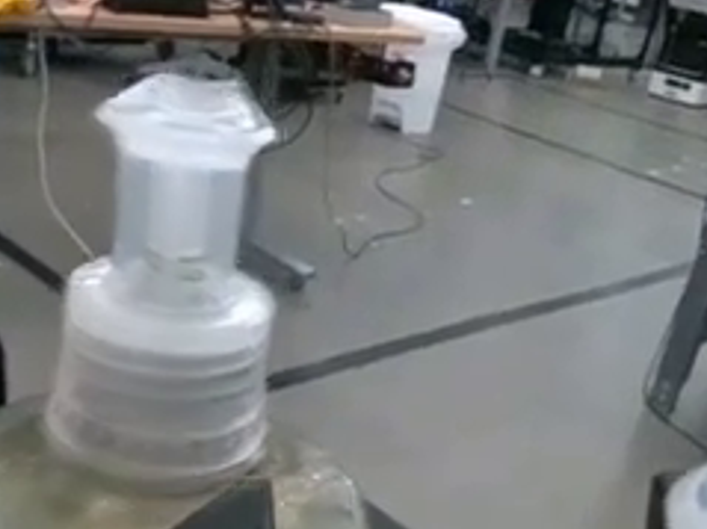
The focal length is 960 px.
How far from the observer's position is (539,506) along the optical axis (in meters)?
2.073

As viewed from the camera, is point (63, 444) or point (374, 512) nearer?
point (63, 444)

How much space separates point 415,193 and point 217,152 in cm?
399.9

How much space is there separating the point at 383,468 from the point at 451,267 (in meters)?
1.333

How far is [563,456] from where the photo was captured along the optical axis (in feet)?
7.527

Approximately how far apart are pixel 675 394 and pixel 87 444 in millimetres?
2683

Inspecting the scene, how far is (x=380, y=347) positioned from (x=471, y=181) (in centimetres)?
192.9

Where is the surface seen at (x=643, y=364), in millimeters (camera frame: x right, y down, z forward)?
(881, 309, 2869)

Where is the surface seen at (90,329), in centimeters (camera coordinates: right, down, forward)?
(-3.0, 0.8, 10.9)

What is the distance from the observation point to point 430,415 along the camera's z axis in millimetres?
2372

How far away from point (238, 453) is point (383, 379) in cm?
240.2

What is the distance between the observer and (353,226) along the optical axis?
141.28 inches

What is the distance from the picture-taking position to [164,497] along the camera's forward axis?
0.111 metres

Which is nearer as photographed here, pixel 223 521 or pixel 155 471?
pixel 223 521

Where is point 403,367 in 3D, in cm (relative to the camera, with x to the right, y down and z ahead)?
(13.7, 28.7, 258.7)

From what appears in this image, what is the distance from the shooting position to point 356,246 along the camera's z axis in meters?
3.363

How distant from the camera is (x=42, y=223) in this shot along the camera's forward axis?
3163 mm

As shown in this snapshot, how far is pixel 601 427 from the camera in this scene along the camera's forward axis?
96.60 inches

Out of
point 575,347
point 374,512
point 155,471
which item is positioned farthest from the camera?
point 575,347

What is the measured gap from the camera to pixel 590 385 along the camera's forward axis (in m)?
2.660

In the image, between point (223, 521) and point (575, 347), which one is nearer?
point (223, 521)

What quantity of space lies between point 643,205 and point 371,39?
92.30 inches

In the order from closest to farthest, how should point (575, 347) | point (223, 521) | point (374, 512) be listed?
point (223, 521) → point (374, 512) → point (575, 347)
